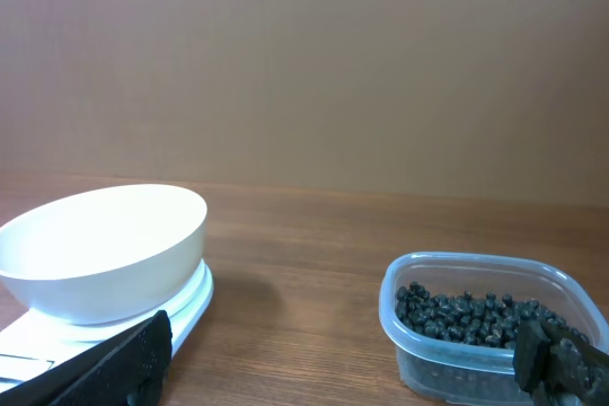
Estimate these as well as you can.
For moving the white bowl at <98, 254> to the scale at <38, 342>, state the direction in the image: up or down.
Answer: Down.
What lateral direction should the gripper take to approach the white bowl at <98, 254>?
Answer: Left.
Judging by the photo, are the gripper fingertips left of the scale at <38, 342> or right of it?
Answer: Right.
If the gripper moves 9cm forward, will its fingertips undershoot the scale at <38, 342>? Reply YES or NO.
Answer: YES.
